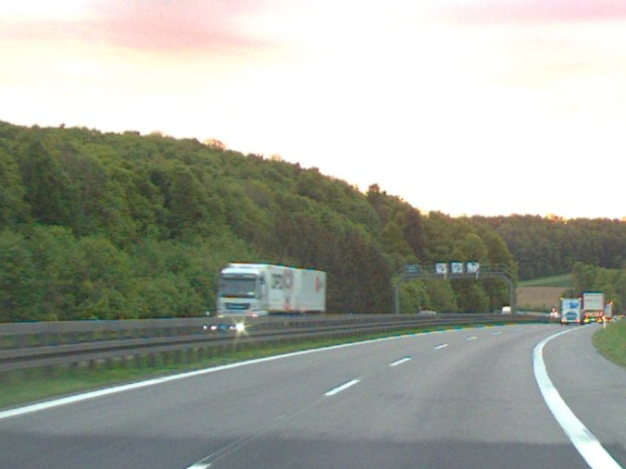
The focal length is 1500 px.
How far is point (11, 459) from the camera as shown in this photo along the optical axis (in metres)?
15.8

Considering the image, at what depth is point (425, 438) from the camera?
1816 cm

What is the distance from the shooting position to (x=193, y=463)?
15.1 m

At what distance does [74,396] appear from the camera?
25.5 meters

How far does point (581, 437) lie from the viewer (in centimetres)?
1812

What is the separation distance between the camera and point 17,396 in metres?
23.9

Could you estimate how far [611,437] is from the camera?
1816cm

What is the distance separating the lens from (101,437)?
18.2 meters

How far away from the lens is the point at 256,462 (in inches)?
598
